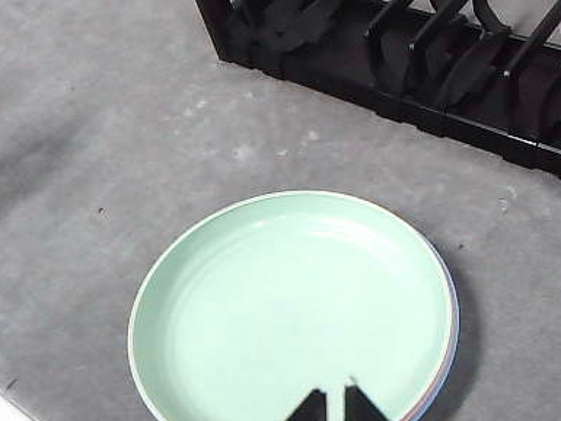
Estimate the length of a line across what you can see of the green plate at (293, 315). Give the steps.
Physical size ~ 21.0 cm
Edge pixels: (129, 328), (458, 333)
Size in pixels = sqrt((458 - 129)**2 + (333 - 328)**2) = 329 px
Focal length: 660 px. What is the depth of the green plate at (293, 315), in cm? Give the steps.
Distance from the camera = focal length * physical size / size in pixels = 660 * 21.0 / 329 = 42.1 cm
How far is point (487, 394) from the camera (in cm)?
39.5
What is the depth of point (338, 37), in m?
0.613
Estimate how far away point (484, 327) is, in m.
0.422
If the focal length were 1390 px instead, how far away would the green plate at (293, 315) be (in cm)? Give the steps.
Distance from the camera = focal length * physical size / size in pixels = 1390 * 21.0 / 329 = 88.7 cm
